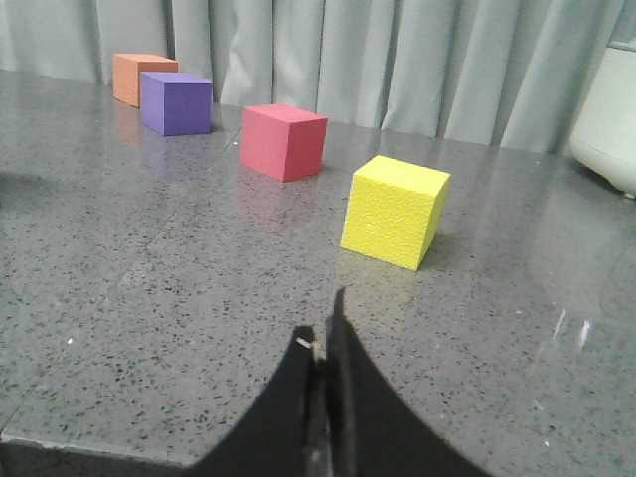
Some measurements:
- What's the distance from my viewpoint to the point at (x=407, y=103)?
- 0.738 meters
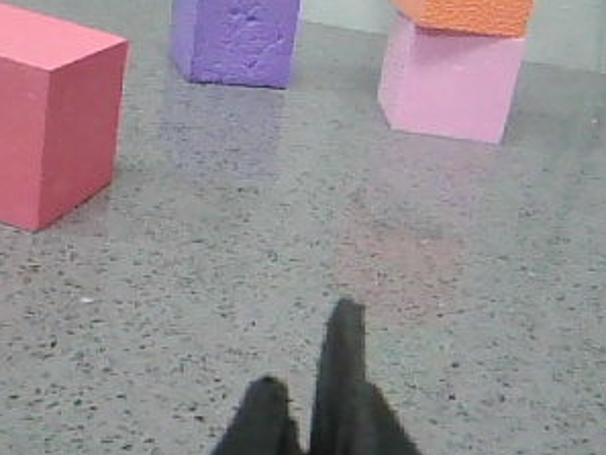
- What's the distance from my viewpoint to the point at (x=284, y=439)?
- 0.110 meters
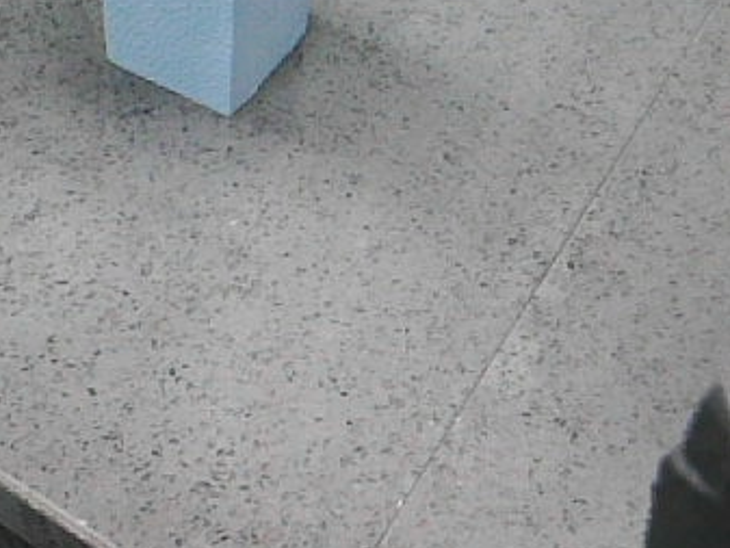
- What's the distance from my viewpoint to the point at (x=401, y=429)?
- 0.346 meters
